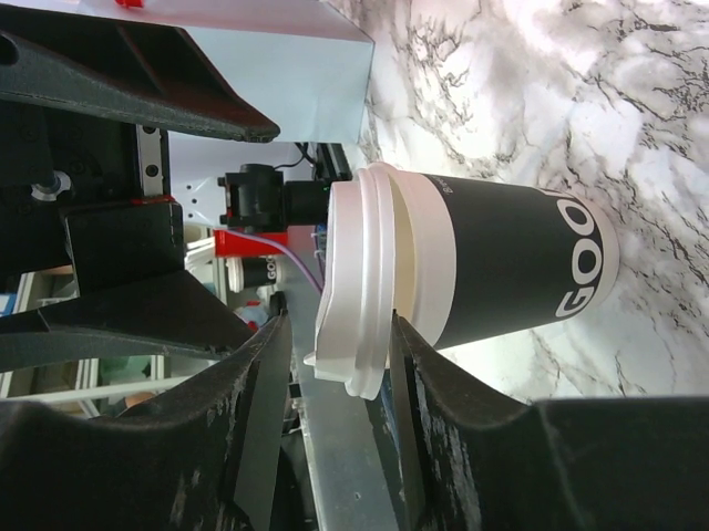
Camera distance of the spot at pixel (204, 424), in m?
0.064 m
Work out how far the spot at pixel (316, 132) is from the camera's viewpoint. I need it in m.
0.490 m
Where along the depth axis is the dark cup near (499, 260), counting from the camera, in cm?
16.6 cm
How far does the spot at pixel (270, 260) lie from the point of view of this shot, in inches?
42.1 in
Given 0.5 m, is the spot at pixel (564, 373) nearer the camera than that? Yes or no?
Yes
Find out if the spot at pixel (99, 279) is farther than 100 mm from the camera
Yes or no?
Yes
